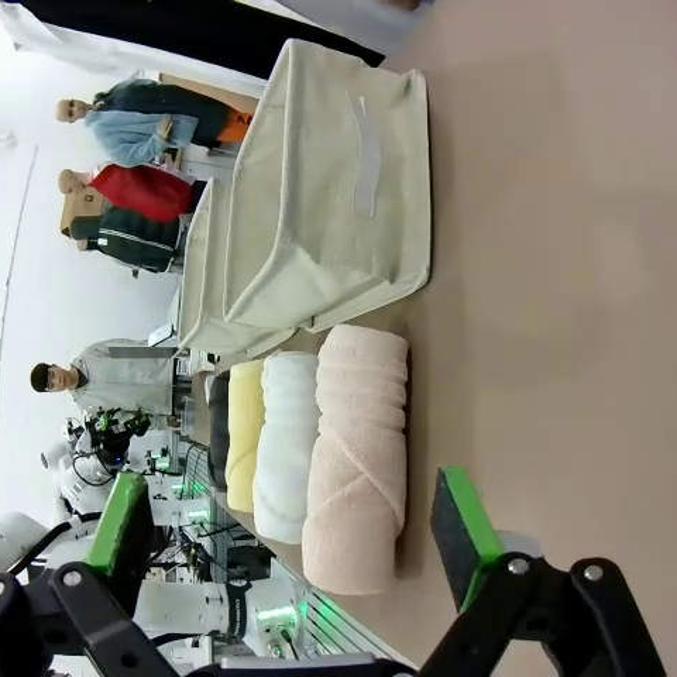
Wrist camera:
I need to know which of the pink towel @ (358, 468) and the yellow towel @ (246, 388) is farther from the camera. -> It would be the yellow towel.
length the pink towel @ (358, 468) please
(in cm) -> About 21.6 cm.
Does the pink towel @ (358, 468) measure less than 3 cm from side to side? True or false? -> False
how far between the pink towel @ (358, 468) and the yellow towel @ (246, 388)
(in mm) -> approx 352 mm
